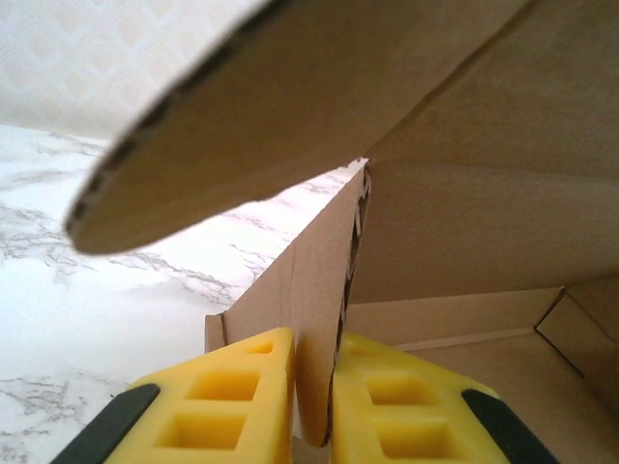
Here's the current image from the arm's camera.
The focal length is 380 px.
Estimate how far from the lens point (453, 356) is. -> 0.266 m
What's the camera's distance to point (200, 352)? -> 0.238 m
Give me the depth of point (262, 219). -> 0.383 m
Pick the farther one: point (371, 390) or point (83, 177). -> point (83, 177)
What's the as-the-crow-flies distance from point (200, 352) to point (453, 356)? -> 0.173 m
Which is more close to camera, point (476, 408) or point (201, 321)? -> point (476, 408)
